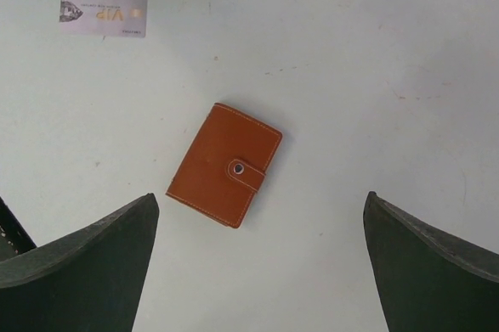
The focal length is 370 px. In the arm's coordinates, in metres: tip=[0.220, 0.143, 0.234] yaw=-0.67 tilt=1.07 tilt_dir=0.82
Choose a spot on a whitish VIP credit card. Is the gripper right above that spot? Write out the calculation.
Whitish VIP credit card: at (101, 10)
Spot straight below the gripper: (229, 214)
Gap right in the picture ≈ -0.136 m
Gap up in the picture ≈ 0.210 m
Picture right, in the arm's axes = (cos(yaw), sin(yaw)) = (cos(-0.67), sin(-0.67)) = (0.784, -0.621)
Picture up, in the arm's axes = (-sin(yaw), cos(yaw)) = (0.621, 0.784)
Move = gap right × picture right + gap up × picture up = -0.136 × (0.784, -0.621) + 0.210 × (0.621, 0.784) = (0.024, 0.249) m
Goal = tip + move = (0.220, 0.143) + (0.024, 0.249) = (0.244, 0.392) m
Distance to move = √(0.024² + 0.249²) = 0.250 m
Lined up (within 0.02 m)? 0.250 ≥ 0.02, so no
